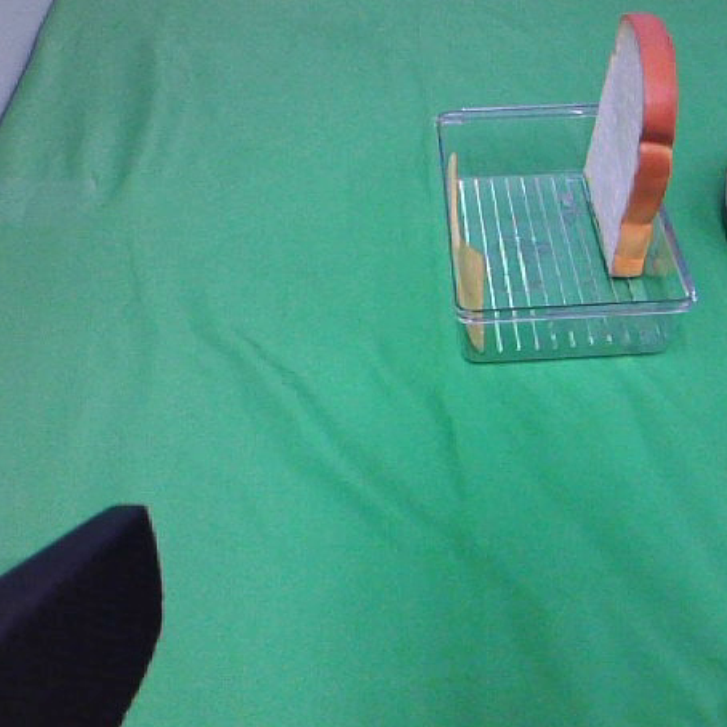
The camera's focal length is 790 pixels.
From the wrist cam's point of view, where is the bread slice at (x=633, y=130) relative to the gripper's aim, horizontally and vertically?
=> For a straight-on approach to the bread slice at (x=633, y=130), shift the end effector 4.1 inches to the right and 1.1 inches up.
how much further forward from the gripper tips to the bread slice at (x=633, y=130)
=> Measured along the approach axis, the fingertips are short of the bread slice at (x=633, y=130) by 14.0 inches.
